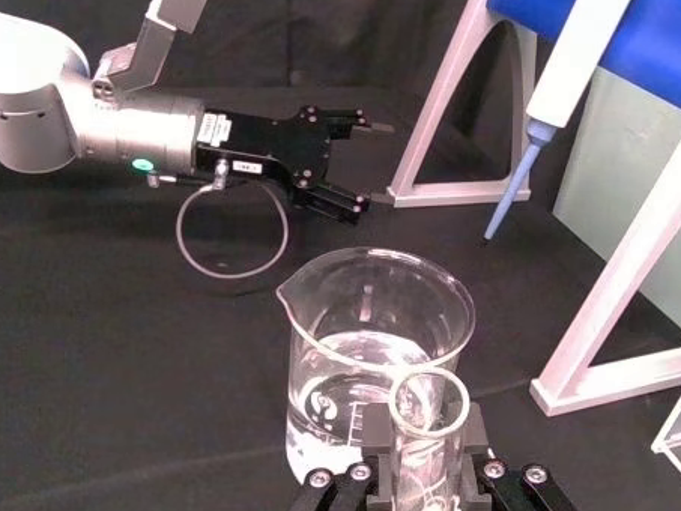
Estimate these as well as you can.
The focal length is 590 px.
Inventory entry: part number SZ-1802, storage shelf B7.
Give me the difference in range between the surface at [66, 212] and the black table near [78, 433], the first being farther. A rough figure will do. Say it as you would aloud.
Nineteen centimetres.
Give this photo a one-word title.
Laboratory
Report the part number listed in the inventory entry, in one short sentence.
The part number listed is SZ-1802.
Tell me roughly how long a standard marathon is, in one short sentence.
A standard marathon is about 42.2 kilometres long.
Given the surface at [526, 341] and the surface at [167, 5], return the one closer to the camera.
The surface at [167, 5].
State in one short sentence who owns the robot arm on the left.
The photo can't show who owns the robot arm.
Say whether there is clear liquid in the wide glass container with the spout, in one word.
Yes
